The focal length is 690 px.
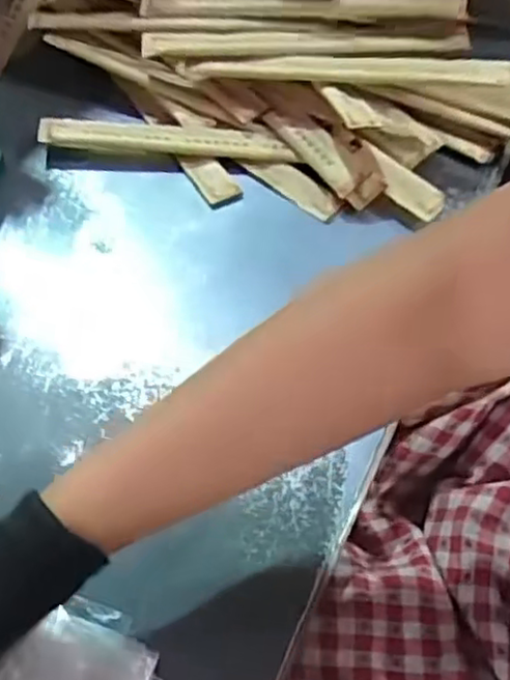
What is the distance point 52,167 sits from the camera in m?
0.59

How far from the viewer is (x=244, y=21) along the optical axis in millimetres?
634

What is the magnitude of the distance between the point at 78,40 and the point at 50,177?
13.0 cm

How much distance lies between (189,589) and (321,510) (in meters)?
0.10

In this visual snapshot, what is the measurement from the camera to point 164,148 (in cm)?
59.7

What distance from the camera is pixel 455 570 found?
0.43m

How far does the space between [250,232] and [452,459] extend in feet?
0.76

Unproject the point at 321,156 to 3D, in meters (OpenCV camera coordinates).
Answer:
(0.049, -0.139, 0.600)

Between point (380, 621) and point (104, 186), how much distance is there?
1.305 feet

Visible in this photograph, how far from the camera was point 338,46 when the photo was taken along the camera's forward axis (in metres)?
0.62

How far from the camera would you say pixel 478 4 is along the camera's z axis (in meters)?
0.70

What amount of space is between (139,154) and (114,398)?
0.762 ft

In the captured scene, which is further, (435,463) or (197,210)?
(197,210)

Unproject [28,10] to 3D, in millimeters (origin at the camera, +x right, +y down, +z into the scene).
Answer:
(-208, -288, 670)

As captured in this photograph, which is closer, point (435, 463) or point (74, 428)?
point (74, 428)

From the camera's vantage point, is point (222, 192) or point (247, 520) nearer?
point (247, 520)

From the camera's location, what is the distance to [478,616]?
406 millimetres

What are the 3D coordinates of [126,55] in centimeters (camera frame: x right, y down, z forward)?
(-11.3, -23.3, 63.5)

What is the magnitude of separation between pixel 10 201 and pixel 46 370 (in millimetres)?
167

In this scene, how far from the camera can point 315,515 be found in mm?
423

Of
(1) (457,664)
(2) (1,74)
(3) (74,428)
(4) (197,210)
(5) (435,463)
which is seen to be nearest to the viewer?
(1) (457,664)

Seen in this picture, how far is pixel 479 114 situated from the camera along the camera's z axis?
633 millimetres

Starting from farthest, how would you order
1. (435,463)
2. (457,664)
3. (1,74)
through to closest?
1. (1,74)
2. (435,463)
3. (457,664)
